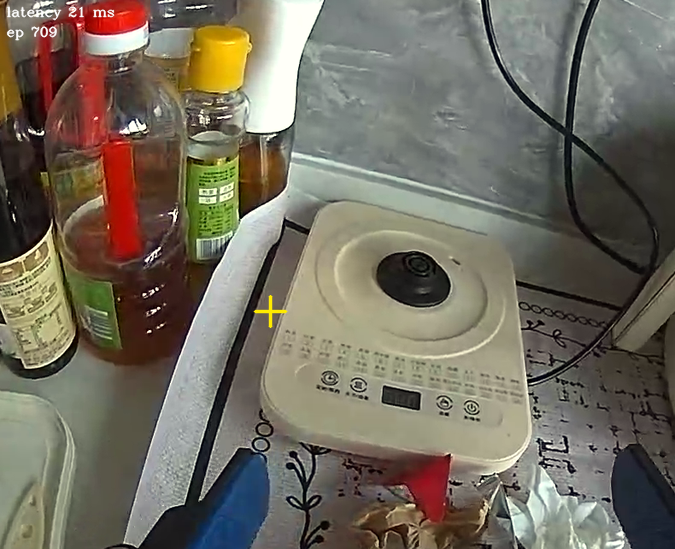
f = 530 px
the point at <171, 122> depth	255 millimeters.
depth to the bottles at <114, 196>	245 millimeters.
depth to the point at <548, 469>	315 millimeters.
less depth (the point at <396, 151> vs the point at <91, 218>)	The point at <91, 218>.
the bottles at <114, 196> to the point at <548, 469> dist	312 millimeters.
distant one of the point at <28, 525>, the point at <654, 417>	The point at <654, 417>.
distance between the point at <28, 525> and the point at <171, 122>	220 millimeters.
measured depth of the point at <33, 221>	251 millimeters.
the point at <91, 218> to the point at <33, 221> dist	38 millimeters.
